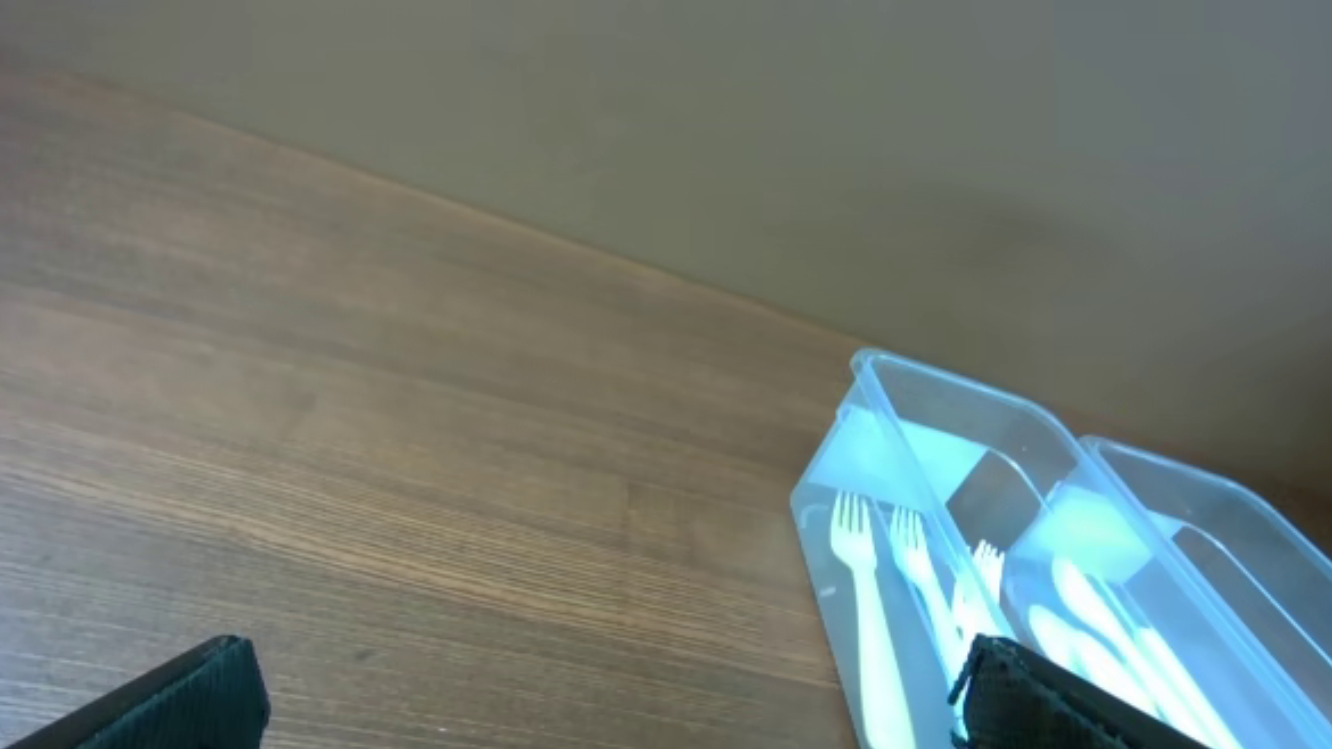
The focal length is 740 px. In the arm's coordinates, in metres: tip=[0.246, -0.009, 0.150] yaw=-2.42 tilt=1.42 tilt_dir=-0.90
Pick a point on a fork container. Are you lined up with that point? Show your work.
Fork container: at (1217, 649)
Where the gripper would land, going straight down: below the image
Offset right in the image ≈ 0.345 m
Offset up in the image ≈ 0.165 m
Image right, in the arm's axes = (cos(yaw), sin(yaw)) = (cos(-2.42), sin(-2.42)) = (-0.751, -0.661)
Image up, in the arm's axes = (-sin(yaw), cos(yaw)) = (0.661, -0.751)
Move = offset right * image right + offset up * image up = 0.345 * (-0.751, -0.661) + 0.165 * (0.661, -0.751) = (-0.150, -0.352) m
Goal = tip + move = (0.246, -0.009) + (-0.150, -0.352) = (0.096, -0.361) m
Length of the move = sqrt((-0.150)^2 + (-0.352)^2) = 0.383 m
Lined up (within 0.02 m)? 0.383 >= 0.02, so no
